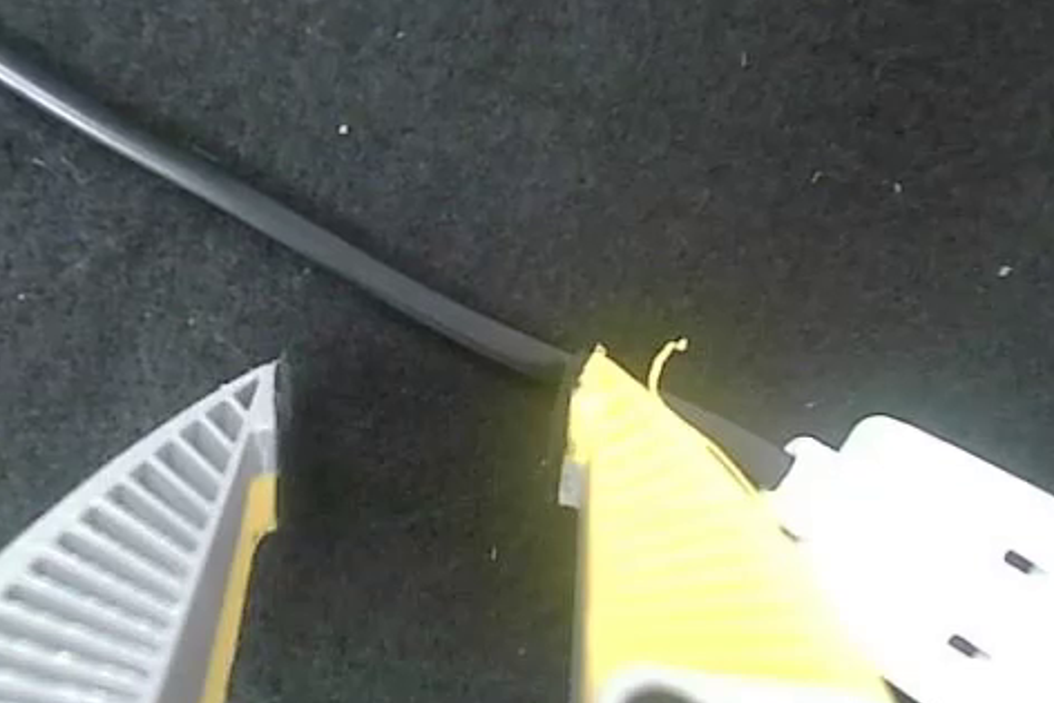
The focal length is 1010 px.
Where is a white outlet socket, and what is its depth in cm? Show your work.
Position in the image: (979, 590)
Edge pixels: (914, 698), (1041, 491)
Size in the image = sqrt((1041 - 914)**2 + (698 - 491)**2) = 243 px
Physical size ~ 2.8 cm
Depth = focal length * physical size / size in the image = 1010 * 2.8 / 243 = 11.6 cm
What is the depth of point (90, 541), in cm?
8.8
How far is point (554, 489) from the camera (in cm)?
13.1
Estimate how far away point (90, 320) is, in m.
0.12
